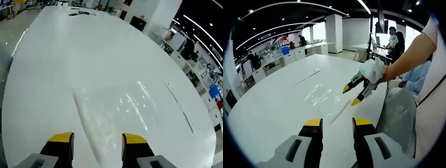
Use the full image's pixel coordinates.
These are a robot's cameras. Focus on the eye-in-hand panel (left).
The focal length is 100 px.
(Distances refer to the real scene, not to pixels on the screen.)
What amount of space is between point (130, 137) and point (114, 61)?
0.301m

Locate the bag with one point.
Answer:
(120, 106)

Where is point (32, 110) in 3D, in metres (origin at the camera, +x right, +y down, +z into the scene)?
(-0.152, 0.052, 0.142)

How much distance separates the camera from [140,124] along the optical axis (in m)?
0.227

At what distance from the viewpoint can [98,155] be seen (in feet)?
0.470

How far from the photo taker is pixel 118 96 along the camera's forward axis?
257 mm

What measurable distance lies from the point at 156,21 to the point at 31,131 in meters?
3.098

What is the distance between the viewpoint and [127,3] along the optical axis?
8.465ft

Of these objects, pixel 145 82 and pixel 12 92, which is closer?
pixel 12 92

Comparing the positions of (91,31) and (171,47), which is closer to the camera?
(91,31)

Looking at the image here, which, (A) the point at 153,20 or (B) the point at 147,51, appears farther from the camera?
(A) the point at 153,20

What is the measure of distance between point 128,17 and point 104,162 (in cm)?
343.4

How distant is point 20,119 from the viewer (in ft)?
0.385

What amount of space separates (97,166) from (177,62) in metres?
2.450

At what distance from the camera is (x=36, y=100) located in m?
0.158

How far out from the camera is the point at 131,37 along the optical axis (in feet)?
2.290

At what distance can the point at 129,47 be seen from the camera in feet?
1.745

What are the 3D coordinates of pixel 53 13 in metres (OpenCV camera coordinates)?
(-0.476, -0.627, 0.597)
